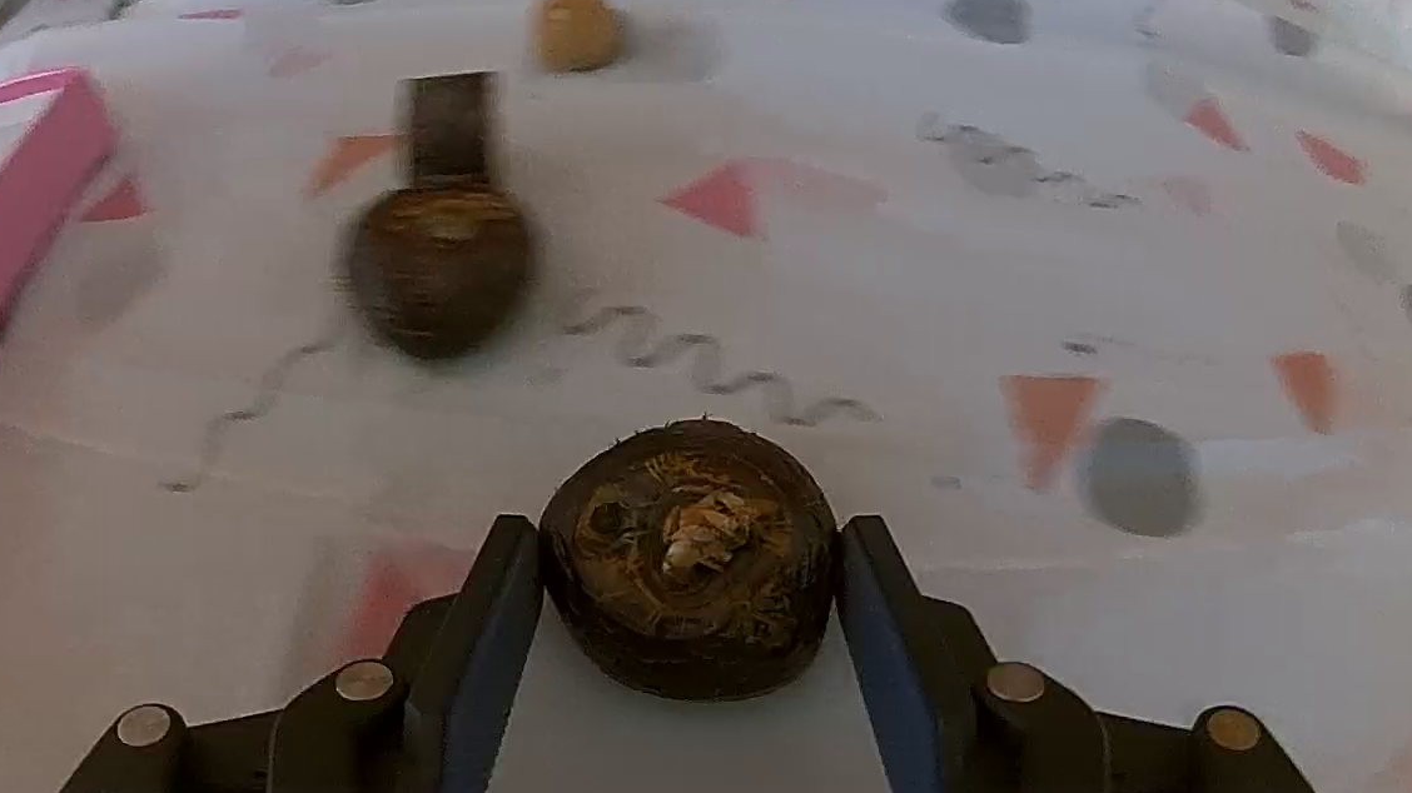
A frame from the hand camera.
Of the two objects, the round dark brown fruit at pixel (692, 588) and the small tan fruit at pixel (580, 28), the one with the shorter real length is the small tan fruit.
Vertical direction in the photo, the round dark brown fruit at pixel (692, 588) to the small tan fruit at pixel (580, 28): up.
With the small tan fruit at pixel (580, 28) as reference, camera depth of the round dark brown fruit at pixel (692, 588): closer.
